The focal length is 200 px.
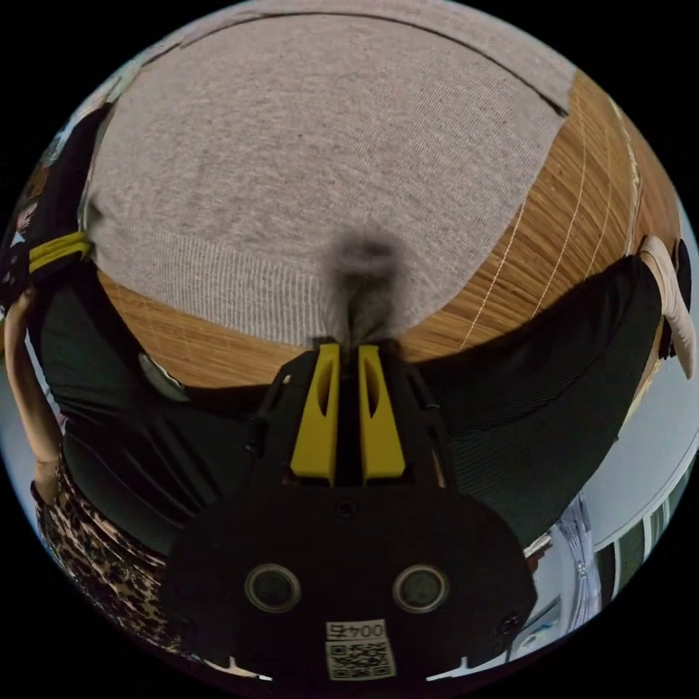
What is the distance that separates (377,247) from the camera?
0.126m

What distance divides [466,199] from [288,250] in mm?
129

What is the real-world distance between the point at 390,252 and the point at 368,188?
0.046 meters

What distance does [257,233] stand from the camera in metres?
0.124

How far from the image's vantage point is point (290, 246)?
0.129 m

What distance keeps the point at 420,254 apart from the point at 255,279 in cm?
12.4

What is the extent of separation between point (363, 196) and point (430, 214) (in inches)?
1.79

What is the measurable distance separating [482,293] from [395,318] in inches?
3.02

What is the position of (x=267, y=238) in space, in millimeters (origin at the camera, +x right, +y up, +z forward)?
(-57, 83, 126)

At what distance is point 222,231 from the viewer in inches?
4.82

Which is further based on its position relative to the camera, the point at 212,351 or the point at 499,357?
the point at 212,351

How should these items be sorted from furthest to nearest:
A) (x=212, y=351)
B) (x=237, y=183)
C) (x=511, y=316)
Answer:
1. (x=212, y=351)
2. (x=511, y=316)
3. (x=237, y=183)

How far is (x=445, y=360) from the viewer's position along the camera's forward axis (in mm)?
178

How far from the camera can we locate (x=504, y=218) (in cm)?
10.1

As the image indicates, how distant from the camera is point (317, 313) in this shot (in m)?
0.157

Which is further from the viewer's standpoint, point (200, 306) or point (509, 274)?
point (200, 306)

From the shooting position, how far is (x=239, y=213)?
116 mm

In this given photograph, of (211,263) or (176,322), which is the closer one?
(211,263)

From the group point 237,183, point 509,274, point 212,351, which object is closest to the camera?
point 237,183

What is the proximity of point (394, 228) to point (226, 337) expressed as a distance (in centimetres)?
17.7

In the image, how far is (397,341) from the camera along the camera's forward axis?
170 mm

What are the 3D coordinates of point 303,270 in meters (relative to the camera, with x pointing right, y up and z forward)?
(-0.031, 0.061, 0.139)

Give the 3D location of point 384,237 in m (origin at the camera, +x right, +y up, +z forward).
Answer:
(0.025, 0.078, 0.122)
